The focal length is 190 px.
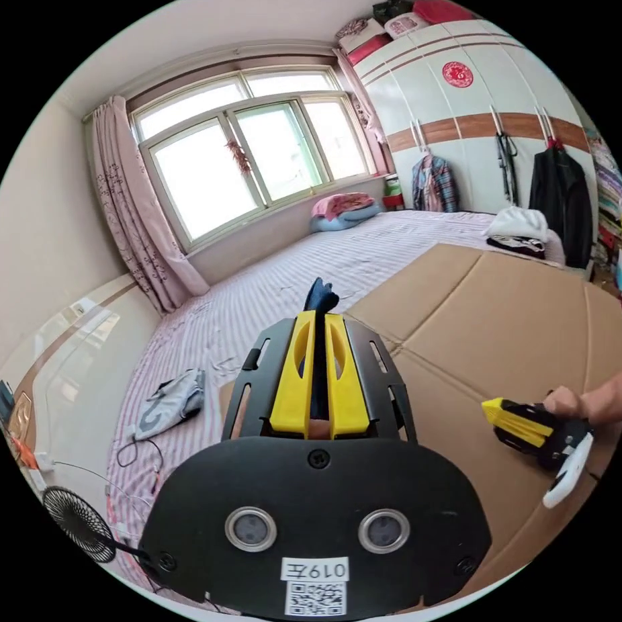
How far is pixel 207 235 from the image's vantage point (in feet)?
7.033

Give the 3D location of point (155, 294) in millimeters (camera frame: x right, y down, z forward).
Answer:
(-1727, -188, 1680)

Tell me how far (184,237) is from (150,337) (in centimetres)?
135.7

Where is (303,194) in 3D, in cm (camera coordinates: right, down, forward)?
(-10.3, -166.2, 241.4)

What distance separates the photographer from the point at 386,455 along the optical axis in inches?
1.86

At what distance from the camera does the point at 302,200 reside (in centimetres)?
219.7

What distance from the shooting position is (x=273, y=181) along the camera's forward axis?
7.555ft

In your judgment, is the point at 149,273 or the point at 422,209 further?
the point at 422,209

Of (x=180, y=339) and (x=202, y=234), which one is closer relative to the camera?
(x=180, y=339)

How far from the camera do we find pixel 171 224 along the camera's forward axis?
1.879 m

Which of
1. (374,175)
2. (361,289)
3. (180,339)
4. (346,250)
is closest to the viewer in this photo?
(361,289)

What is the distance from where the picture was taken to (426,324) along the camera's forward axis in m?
0.540

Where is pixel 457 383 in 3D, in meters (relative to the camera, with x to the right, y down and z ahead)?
(0.353, 0.173, 0.355)

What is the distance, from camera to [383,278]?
903 mm

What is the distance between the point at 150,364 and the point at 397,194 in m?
3.740

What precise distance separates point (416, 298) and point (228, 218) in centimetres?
248.9

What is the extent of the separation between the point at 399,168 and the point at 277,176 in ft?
6.078

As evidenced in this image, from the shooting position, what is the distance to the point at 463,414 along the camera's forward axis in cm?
29.3

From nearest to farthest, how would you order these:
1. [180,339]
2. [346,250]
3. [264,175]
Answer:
[180,339] < [346,250] < [264,175]

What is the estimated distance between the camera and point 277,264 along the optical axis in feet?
5.792

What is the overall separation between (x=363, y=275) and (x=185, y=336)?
1254mm

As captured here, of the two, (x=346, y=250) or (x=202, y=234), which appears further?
(x=202, y=234)

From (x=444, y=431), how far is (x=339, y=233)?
1.972m
